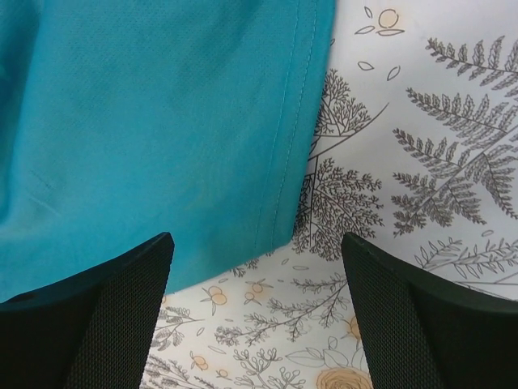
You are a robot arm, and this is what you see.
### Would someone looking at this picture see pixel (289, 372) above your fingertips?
no

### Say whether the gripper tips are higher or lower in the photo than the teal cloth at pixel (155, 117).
lower

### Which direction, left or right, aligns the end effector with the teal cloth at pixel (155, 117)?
left

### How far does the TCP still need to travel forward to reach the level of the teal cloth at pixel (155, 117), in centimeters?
6.2

